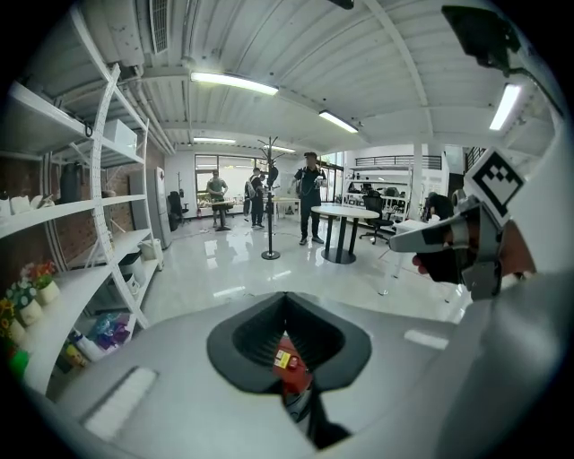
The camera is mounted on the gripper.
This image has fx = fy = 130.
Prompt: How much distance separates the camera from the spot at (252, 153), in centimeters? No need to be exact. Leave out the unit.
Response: 497

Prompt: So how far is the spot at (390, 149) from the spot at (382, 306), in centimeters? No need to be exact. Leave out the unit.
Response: 706

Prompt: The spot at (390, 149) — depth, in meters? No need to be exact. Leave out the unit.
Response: 4.75

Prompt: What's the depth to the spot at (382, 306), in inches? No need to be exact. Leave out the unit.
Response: 40

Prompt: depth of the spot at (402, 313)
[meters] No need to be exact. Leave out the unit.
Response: 0.88

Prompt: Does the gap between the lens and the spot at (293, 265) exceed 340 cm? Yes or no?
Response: no

